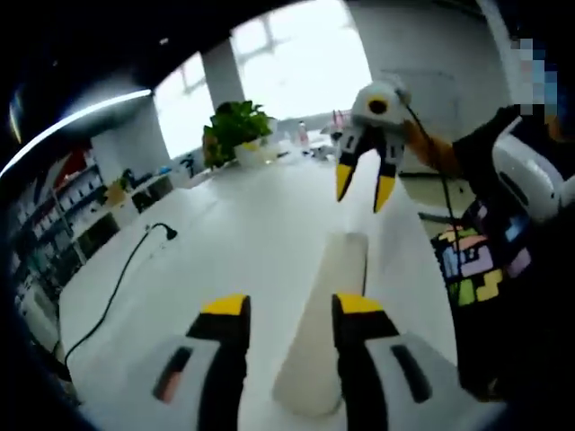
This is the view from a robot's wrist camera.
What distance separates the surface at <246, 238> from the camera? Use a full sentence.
Seen from the camera, the surface at <246, 238> lies at a depth of 37.3 cm.
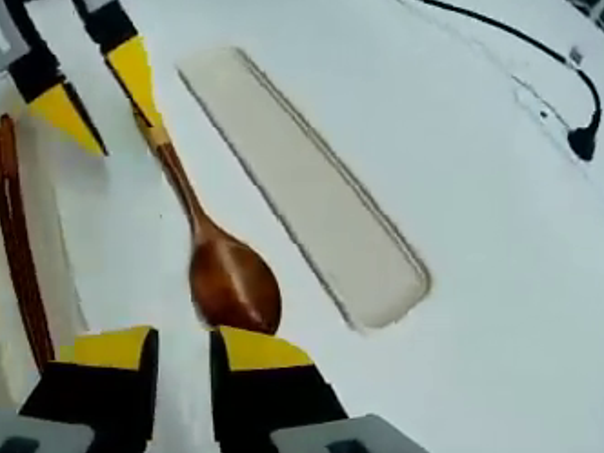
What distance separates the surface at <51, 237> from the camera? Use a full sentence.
Seen from the camera, the surface at <51, 237> lies at a depth of 18.2 cm.
